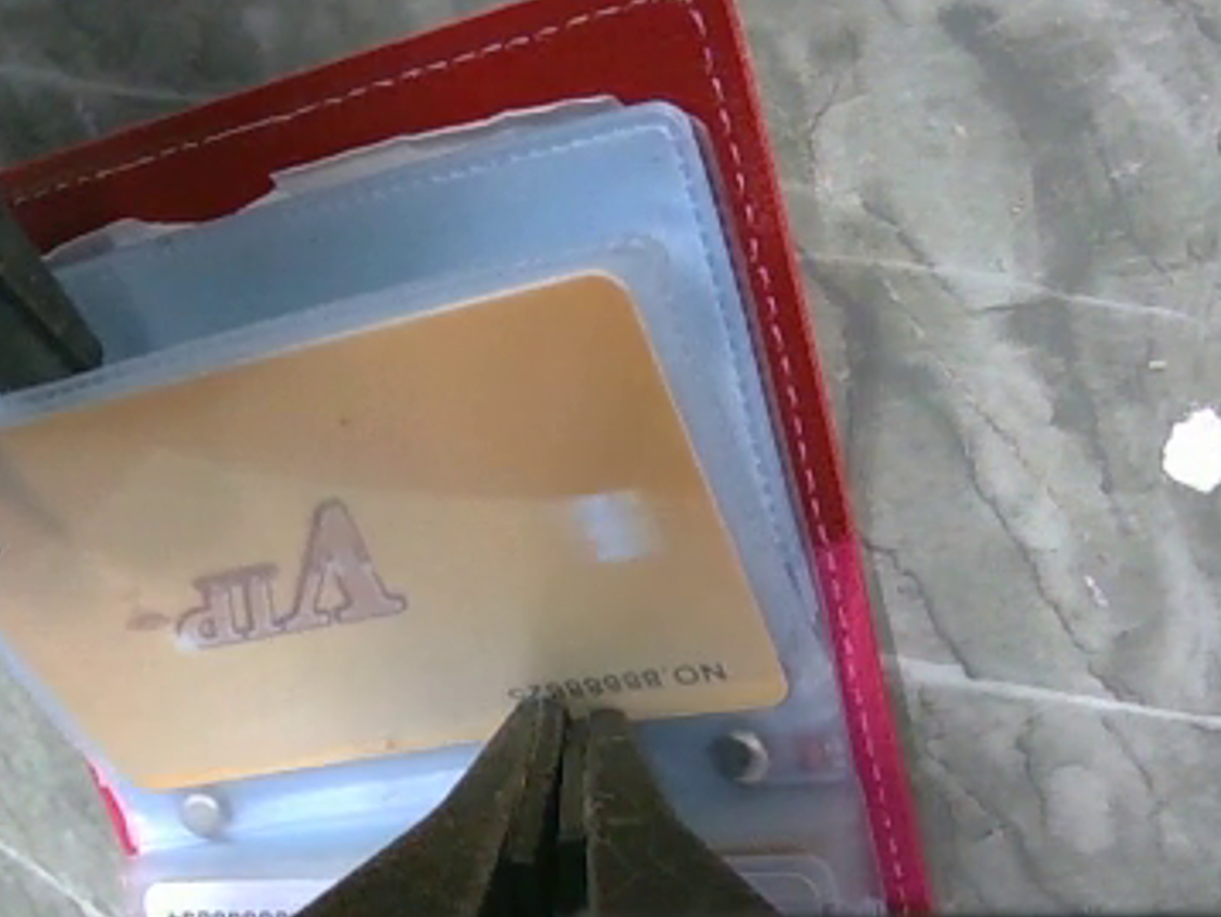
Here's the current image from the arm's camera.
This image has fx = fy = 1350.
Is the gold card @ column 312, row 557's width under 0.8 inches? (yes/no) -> no
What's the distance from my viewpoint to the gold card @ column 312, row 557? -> about 14 centimeters
